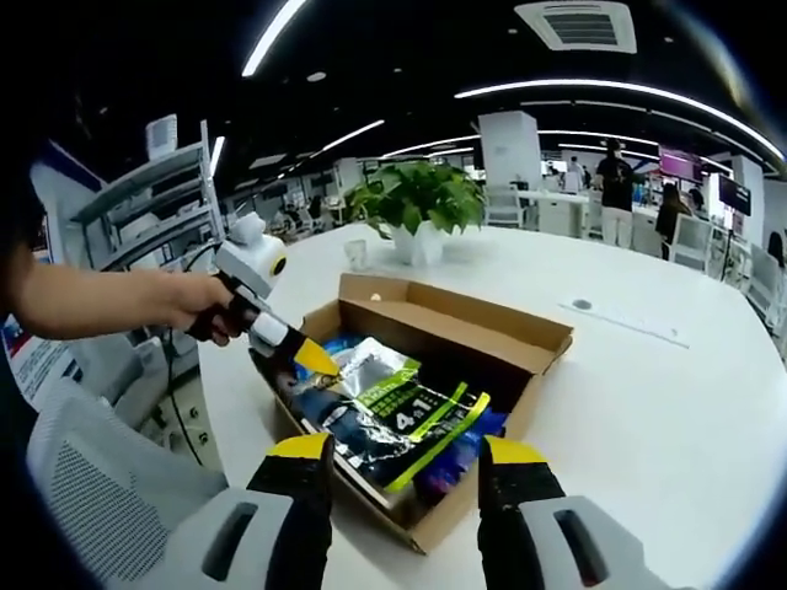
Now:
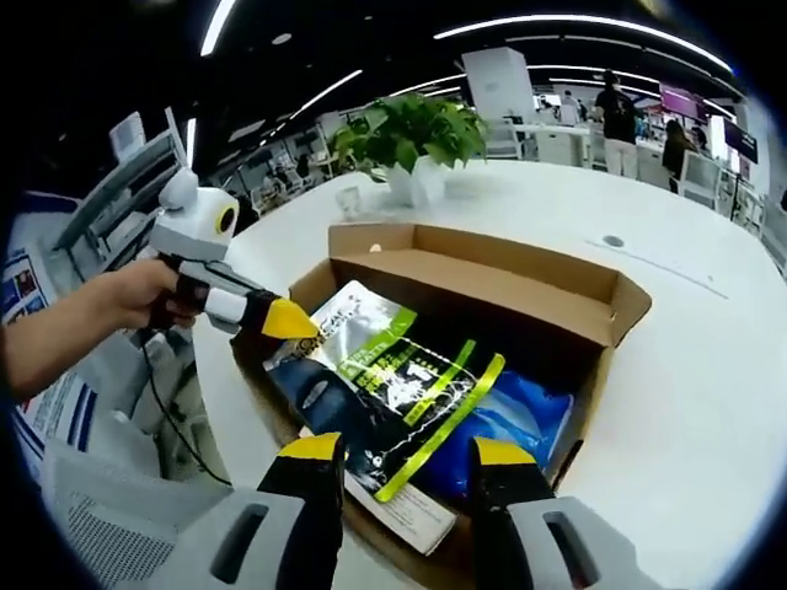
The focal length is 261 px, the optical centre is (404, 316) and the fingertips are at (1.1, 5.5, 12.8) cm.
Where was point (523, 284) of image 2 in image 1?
[488, 335]
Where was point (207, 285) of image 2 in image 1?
[257, 310]
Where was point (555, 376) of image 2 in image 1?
[499, 399]
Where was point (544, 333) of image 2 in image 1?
[490, 364]
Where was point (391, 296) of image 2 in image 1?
[383, 334]
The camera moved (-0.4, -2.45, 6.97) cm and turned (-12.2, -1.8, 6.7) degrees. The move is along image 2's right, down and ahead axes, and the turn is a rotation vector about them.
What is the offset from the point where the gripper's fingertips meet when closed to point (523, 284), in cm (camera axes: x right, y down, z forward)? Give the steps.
Same point in image 1: (488, 335)
Lens distortion: too large to triangulate
Depth by eye ≈ 25.1 cm
Right of the camera ≈ 12.4 cm
Down from the camera ≈ -3.3 cm
Offset = (right, down, depth) − fingertips = (12.4, -3.3, 25.1) − (1.1, 5.5, 12.8) = (11.3, -8.8, 12.3) cm
Would closing now pinch that exact spot? no
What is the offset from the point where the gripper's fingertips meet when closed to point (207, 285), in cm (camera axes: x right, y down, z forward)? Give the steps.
Same point in image 1: (257, 310)
Lens distortion: too large to triangulate
Depth by eye ≈ 15.3 cm
Right of the camera ≈ -14.8 cm
Down from the camera ≈ -2.3 cm
Offset = (right, down, depth) − fingertips = (-14.8, -2.3, 15.3) − (1.1, 5.5, 12.8) = (-15.9, -7.8, 2.5) cm
Would closing now pinch that exact spot? no
